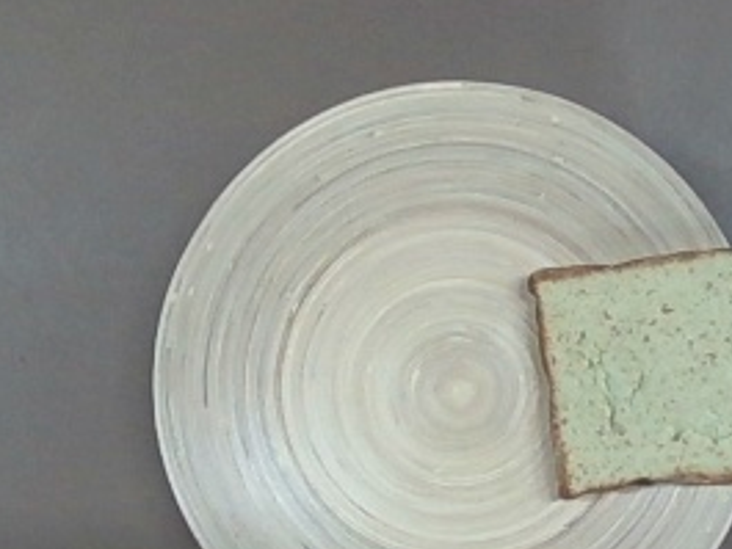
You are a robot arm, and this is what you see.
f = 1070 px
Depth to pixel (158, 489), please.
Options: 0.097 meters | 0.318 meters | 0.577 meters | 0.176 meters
0.577 meters
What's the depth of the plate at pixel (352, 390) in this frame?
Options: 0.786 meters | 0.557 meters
0.557 meters
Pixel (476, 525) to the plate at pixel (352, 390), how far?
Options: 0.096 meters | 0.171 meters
0.096 meters
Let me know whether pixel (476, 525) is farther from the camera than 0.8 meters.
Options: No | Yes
No
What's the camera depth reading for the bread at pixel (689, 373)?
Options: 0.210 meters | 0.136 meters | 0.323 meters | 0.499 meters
0.499 meters
